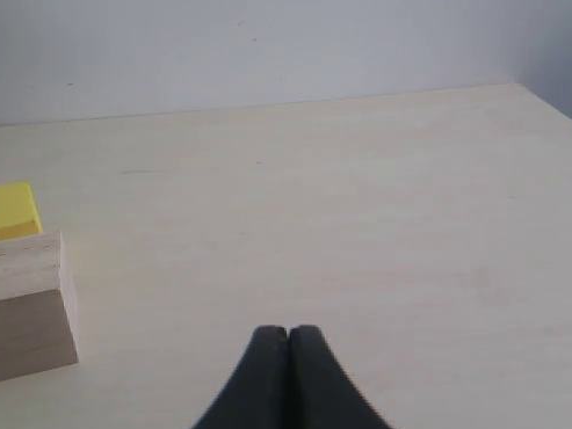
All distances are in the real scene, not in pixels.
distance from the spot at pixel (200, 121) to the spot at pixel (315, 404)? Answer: 586 millimetres
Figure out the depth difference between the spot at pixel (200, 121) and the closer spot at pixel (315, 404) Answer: 562 millimetres
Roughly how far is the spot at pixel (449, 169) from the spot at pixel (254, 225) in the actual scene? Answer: 199 millimetres
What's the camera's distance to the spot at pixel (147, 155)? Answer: 582 millimetres
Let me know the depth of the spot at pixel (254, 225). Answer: 473 millimetres
